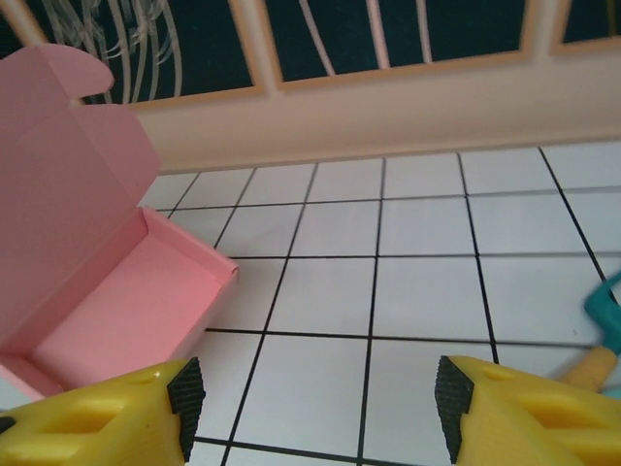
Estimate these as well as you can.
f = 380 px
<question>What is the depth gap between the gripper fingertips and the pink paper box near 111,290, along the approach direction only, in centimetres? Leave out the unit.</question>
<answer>20.8</answer>
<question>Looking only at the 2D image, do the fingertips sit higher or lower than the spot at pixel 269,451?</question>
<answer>higher</answer>
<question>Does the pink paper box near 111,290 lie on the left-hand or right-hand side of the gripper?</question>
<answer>left</answer>
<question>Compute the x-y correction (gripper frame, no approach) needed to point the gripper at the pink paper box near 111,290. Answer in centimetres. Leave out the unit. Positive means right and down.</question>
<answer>[-17.6, 11.8]</answer>
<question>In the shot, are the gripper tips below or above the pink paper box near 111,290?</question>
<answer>below</answer>
